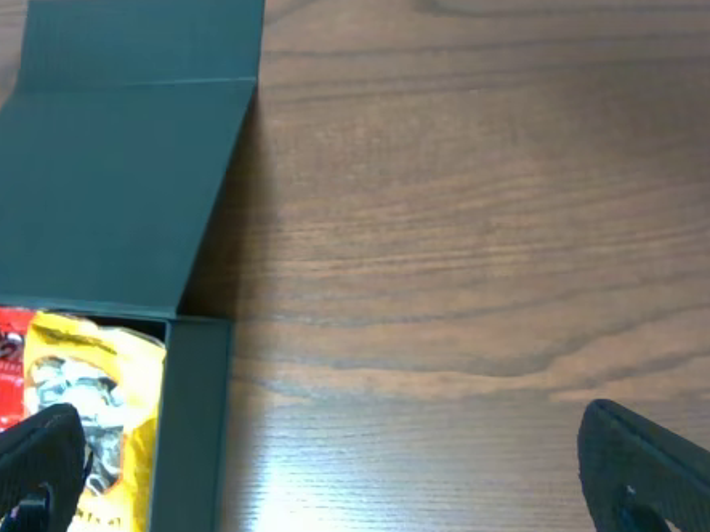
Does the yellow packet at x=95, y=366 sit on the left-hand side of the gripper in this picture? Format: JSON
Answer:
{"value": true}
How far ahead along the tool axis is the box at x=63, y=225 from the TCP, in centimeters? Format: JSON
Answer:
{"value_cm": 21.5}
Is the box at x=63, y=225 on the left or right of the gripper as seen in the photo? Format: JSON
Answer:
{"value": "left"}
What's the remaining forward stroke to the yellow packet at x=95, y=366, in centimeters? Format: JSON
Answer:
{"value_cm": 15.9}
